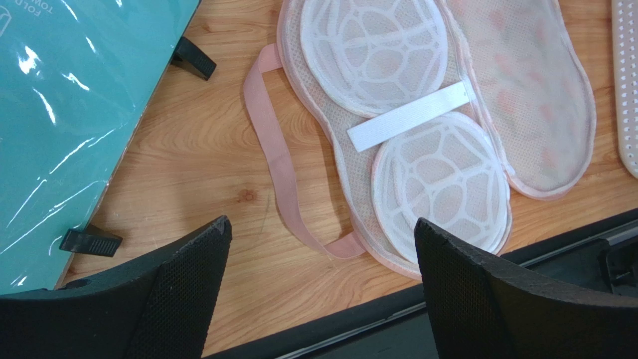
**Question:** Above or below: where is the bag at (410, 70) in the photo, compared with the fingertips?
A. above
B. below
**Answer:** A.

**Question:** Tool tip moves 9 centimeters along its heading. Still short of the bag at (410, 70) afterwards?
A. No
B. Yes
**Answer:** B.

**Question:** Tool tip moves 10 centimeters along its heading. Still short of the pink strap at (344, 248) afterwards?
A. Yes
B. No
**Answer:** B.

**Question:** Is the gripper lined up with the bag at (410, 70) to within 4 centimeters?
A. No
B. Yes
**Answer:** A.

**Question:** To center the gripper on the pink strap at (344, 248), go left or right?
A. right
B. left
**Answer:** A.

